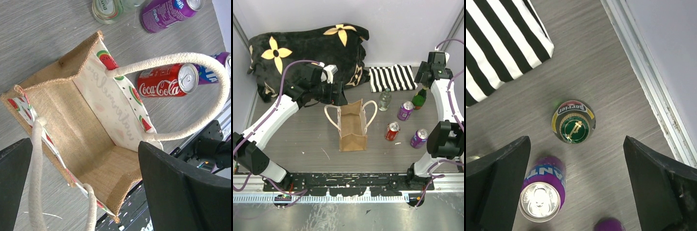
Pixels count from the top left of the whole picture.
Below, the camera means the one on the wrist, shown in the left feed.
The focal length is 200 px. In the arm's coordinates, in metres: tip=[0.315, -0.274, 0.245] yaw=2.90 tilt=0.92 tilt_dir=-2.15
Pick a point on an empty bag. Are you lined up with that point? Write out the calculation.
Empty bag: at (78, 125)
Going straight down, the gripper lands at: (34, 126)
Error right in the image ≈ 0.084 m
Error up in the image ≈ 0.000 m
Image right, in the arm's axes = (cos(yaw), sin(yaw)) = (cos(2.90), sin(2.90)) = (-0.971, 0.239)
Image up, in the arm's axes = (-sin(yaw), cos(yaw)) = (-0.239, -0.971)
Move = error right × image right + error up × image up = 0.084 × (-0.971, 0.239) + 0.000 × (-0.239, -0.971) = (-0.082, 0.020) m
Target = tip + move = (0.315, -0.274) + (-0.082, 0.020) = (0.233, -0.254) m
Distance to move = √((-0.082)² + 0.020²) = 0.084 m
Lined up (within 0.02 m)? 0.084 ≥ 0.02, so no
